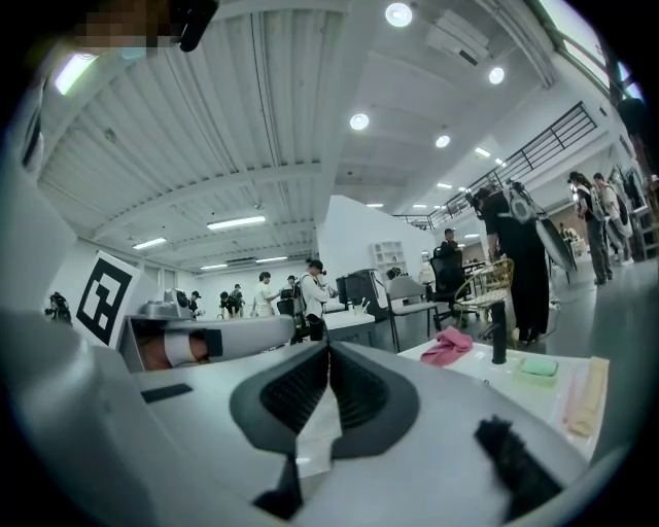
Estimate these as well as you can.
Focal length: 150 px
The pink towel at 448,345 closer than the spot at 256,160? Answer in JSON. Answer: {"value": true}
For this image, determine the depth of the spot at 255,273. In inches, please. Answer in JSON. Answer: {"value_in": 190.7}
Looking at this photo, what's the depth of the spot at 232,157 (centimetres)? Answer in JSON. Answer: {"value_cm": 155.3}
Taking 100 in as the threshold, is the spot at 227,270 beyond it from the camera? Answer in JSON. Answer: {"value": true}
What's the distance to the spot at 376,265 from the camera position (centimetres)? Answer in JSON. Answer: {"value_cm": 398.2}
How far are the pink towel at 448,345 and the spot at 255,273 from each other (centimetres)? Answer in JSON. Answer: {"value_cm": 531.3}
